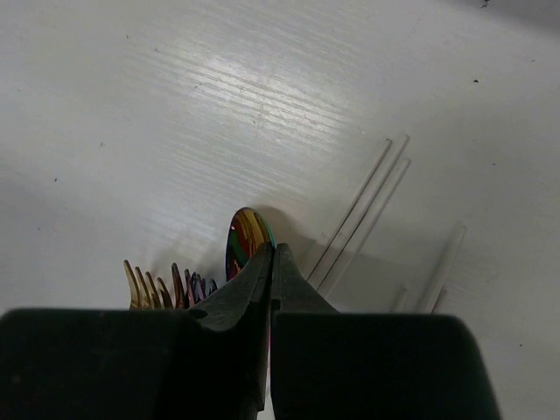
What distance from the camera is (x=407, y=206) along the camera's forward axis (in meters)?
0.150

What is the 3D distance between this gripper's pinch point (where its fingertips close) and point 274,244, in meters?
0.008

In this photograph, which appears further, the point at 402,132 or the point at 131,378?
the point at 402,132

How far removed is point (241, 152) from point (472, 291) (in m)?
0.122

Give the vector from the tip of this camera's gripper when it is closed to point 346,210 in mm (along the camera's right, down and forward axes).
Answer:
(33, -18, 6)

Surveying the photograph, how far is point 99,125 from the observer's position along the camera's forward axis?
0.173 metres

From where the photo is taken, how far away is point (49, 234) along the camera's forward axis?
0.192 meters

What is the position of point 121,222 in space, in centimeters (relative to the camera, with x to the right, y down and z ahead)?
(-8.8, 0.8, 18.1)

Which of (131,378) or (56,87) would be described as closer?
(131,378)

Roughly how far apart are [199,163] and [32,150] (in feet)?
0.321

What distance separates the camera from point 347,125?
0.149m

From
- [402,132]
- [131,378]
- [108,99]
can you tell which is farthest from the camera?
[108,99]

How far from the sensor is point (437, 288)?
15.4 centimetres

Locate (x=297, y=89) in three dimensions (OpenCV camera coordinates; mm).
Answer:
(4, -51, 150)

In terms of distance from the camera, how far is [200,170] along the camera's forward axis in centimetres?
16.6

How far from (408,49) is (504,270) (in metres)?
0.102

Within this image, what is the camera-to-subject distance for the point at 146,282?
0.603ft

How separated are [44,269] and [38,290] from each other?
16 millimetres

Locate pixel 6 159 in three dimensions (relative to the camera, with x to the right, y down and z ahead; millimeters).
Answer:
(-156, -27, 188)

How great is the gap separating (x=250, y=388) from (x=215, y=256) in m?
0.115

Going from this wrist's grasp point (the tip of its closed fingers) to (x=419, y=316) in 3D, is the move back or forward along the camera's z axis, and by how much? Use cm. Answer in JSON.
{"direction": "back", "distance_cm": 11.6}

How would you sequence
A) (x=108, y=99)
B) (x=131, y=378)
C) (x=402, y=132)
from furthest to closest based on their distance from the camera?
(x=108, y=99)
(x=402, y=132)
(x=131, y=378)

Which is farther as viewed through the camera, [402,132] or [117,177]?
[117,177]

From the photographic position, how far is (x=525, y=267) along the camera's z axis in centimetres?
14.5

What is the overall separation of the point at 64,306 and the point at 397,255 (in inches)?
7.49

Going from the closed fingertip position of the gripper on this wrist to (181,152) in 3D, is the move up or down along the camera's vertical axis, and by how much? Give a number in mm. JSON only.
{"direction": "up", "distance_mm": 46}

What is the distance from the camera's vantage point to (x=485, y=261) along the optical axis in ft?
0.484
